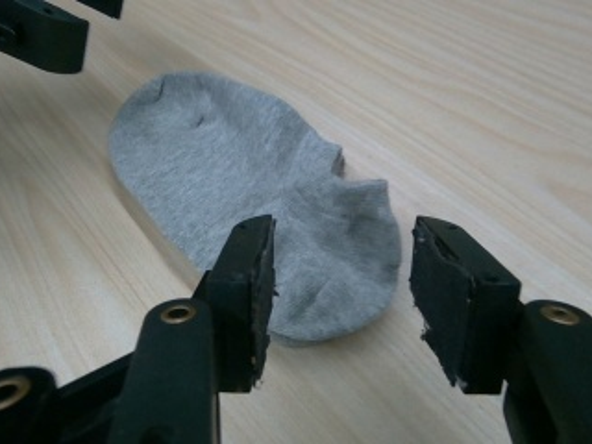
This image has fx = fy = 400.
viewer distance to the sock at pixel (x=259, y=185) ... 17.5 cm.
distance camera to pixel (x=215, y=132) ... 19.7 cm.
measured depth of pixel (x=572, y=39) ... 22.1 cm.
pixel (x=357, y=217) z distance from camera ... 14.1 cm.
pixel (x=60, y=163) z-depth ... 21.7 cm.
